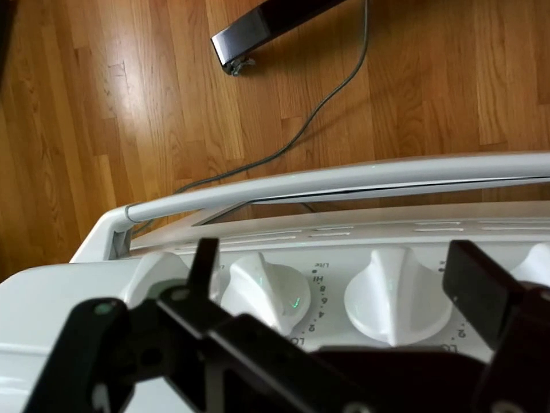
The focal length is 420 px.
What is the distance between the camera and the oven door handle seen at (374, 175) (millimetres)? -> Around 298mm.
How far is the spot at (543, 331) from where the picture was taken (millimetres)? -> Maybe 96mm.
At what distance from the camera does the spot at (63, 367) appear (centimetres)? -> Looks like 8.5cm.
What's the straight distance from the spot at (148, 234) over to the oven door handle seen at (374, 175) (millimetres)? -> They're about 286mm apart.
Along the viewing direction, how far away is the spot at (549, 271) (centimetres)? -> 19.2cm.
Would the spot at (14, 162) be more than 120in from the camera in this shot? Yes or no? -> no
